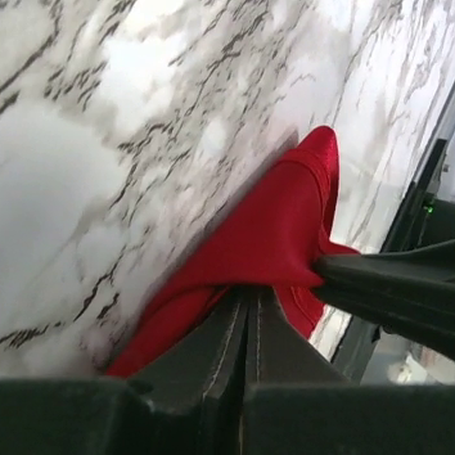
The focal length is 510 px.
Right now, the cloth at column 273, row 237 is 21 millimetres from the gripper tips.
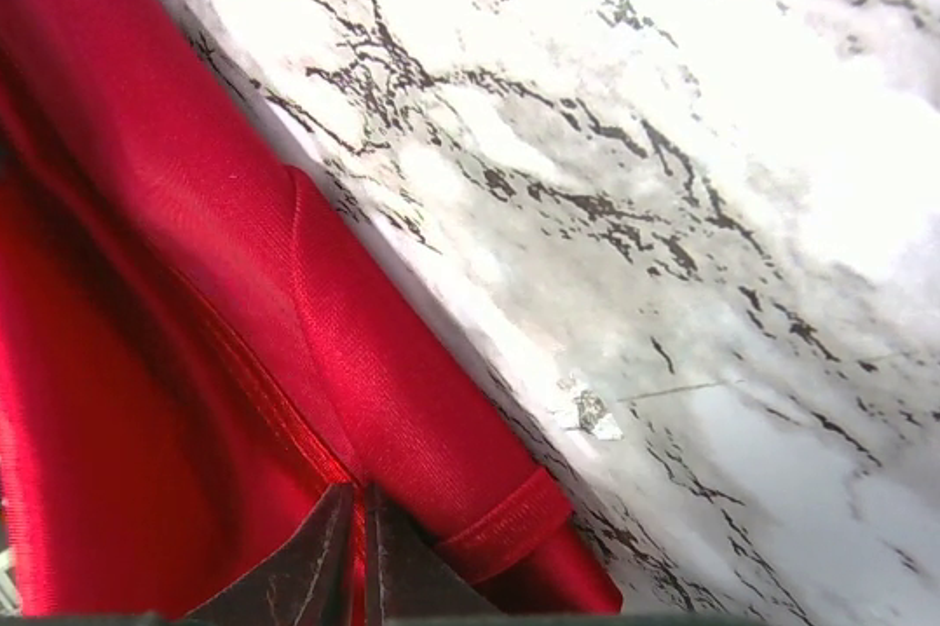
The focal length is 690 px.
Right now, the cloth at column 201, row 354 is 51 millimetres from the gripper tips.
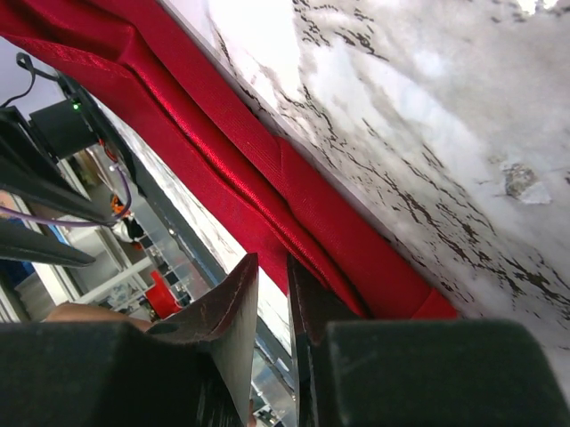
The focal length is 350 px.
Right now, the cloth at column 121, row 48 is 107 millimetres from the gripper tips.
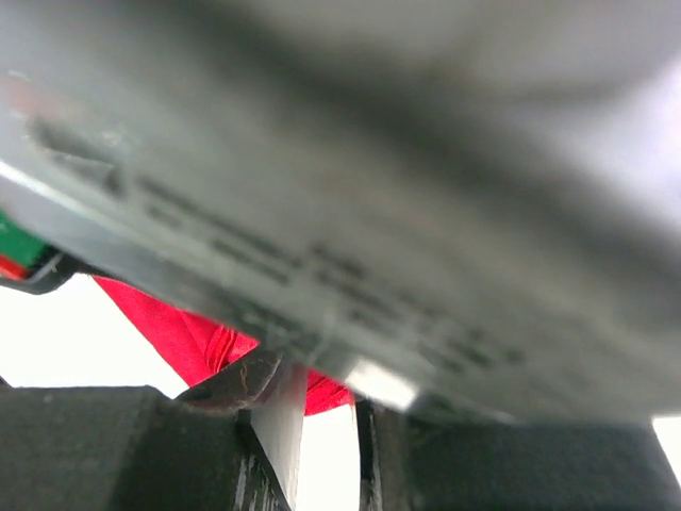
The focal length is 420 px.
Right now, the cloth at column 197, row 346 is 70 millimetres from the gripper tips.
